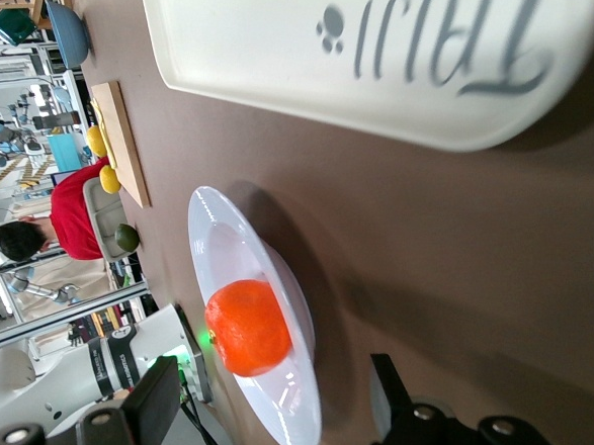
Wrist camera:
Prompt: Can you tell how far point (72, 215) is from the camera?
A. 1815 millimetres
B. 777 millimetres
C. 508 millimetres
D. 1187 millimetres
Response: A.

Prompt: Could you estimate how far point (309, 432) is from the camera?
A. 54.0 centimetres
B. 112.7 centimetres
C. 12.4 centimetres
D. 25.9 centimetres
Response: D.

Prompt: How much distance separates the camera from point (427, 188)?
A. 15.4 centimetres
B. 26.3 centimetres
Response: A.

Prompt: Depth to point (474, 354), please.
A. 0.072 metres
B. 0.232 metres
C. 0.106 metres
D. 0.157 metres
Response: D.

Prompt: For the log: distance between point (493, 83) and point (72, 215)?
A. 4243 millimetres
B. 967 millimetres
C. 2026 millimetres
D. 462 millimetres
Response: C.

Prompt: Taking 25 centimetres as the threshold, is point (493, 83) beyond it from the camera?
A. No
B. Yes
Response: A.

